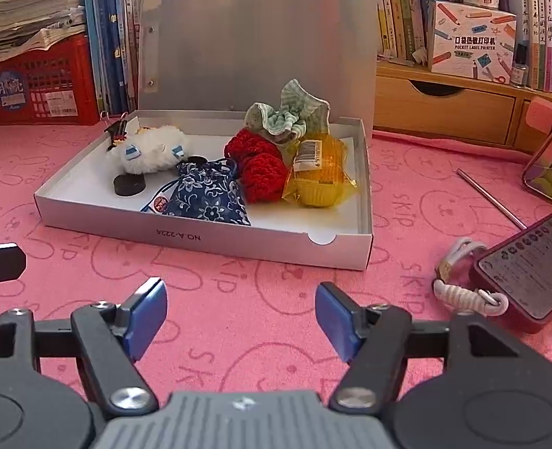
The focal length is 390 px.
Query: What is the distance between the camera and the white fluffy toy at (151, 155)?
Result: 0.362 m
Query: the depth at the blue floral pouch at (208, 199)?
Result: 0.311 m
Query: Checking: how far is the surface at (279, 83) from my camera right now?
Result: 0.462 m
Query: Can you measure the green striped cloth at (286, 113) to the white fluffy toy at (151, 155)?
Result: 0.139 m
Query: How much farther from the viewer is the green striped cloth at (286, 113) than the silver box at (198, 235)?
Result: 0.074 m
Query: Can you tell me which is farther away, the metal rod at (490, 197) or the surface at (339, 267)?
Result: the metal rod at (490, 197)
